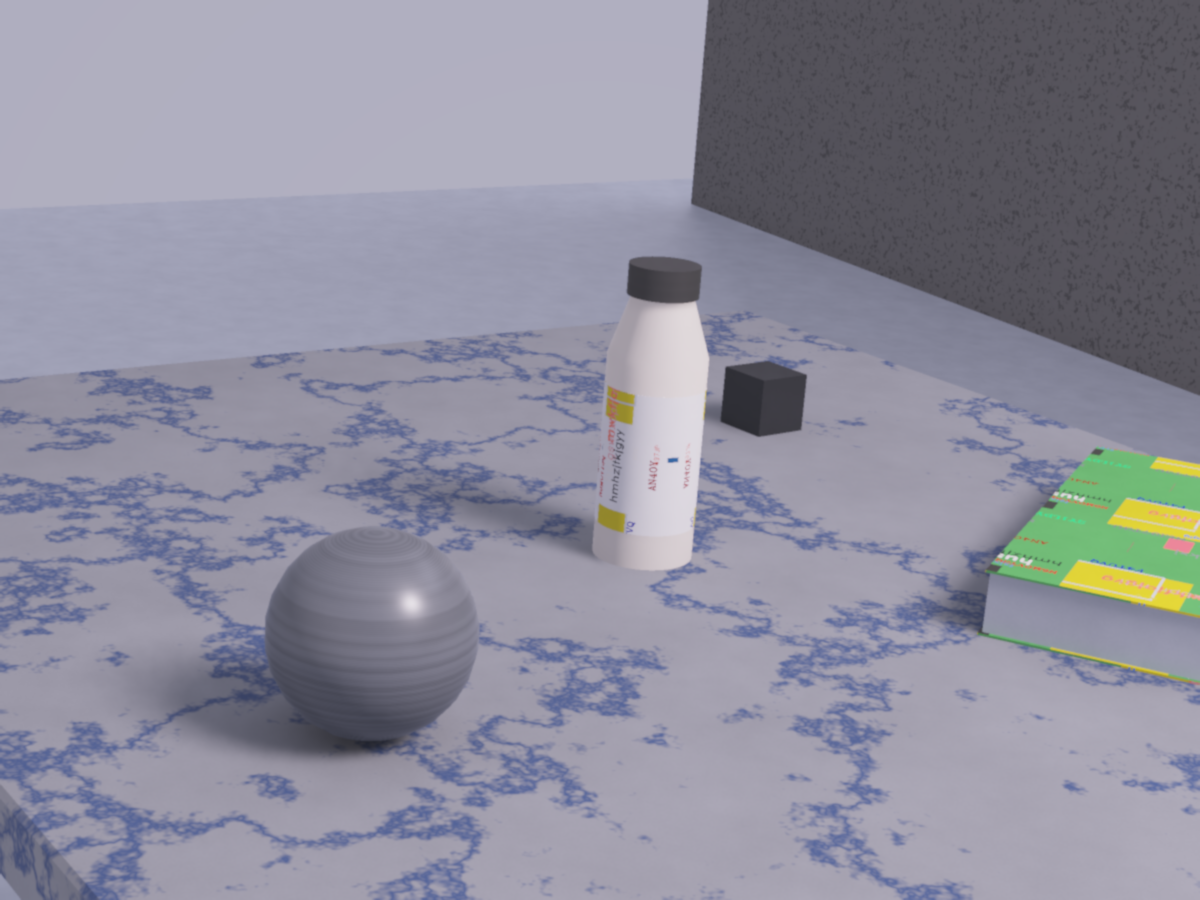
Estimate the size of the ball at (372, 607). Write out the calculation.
True size ≈ 6.8 cm
Endpoints: (372, 526), (372, 740)
Size in the image = 740 - 526 = 214 px
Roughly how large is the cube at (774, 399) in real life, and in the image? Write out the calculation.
True size ≈ 4.2 cm
Endpoints: (723, 395), (803, 402)
Size in the image = √((803 - 723)² + (402 - 395)²) = 80 px
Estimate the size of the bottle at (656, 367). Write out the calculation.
True size ≈ 13.0 cm
Endpoints: (640, 569), (666, 257)
Size in the image = √((666 - 640)² + (569 - 257)²) = 313 px
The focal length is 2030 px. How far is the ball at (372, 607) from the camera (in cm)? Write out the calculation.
Depth = focal length · true size / size in the image = 2030 · 6.8 / 214 = 64.5 cm
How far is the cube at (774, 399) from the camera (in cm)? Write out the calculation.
Depth = focal length · true size / size in the image = 2030 · 4.2 / 80 = 106.6 cm
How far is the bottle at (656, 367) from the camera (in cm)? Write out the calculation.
Depth = focal length · true size / size in the image = 2030 · 13.0 / 313 = 84.3 cm
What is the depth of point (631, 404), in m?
0.826
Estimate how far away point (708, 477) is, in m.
0.974
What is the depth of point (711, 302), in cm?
457.2
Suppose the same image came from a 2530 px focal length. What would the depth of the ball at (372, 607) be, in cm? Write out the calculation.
Depth = focal length · true size / size in the image = 2530 · 6.8 / 214 = 80.4 cm
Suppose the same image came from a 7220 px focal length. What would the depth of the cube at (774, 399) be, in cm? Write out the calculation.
Depth = focal length · true size / size in the image = 7220 · 4.2 / 80 = 379.1 cm
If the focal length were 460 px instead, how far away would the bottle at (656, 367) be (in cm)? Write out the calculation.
Depth = focal length · true size / size in the image = 460 · 13.0 / 313 = 19.1 cm
